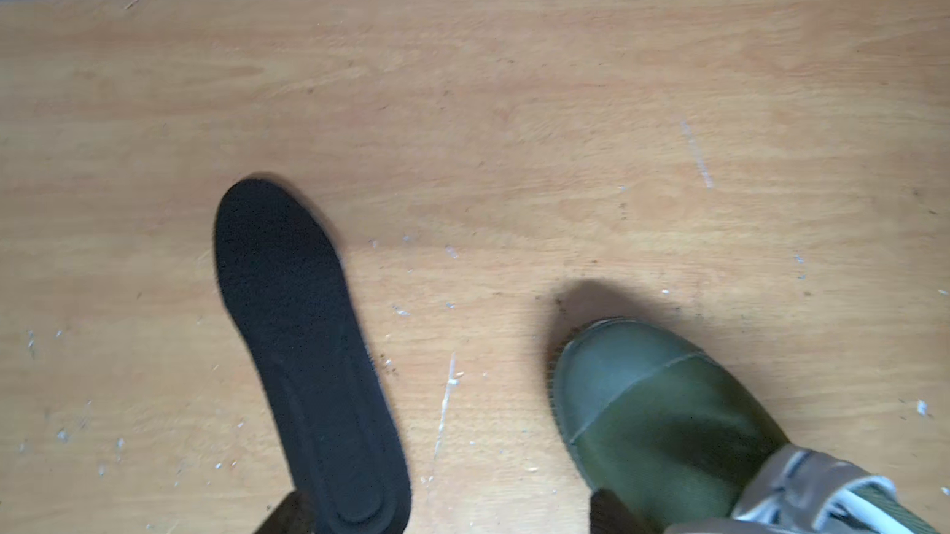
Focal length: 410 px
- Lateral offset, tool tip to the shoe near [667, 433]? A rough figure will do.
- 12 cm right
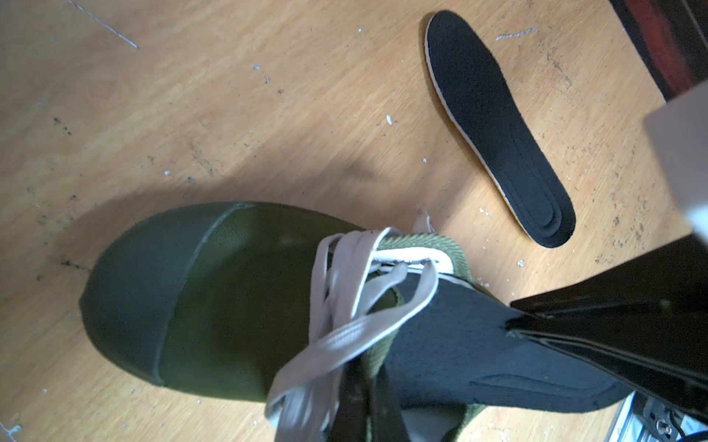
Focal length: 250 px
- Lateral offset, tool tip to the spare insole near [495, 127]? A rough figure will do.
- 13 cm right
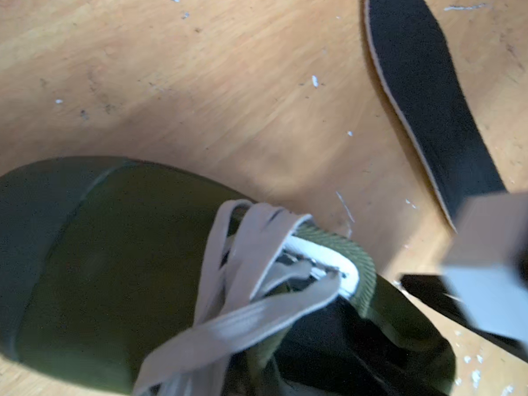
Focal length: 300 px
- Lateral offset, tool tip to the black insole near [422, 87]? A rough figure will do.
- 15 cm right
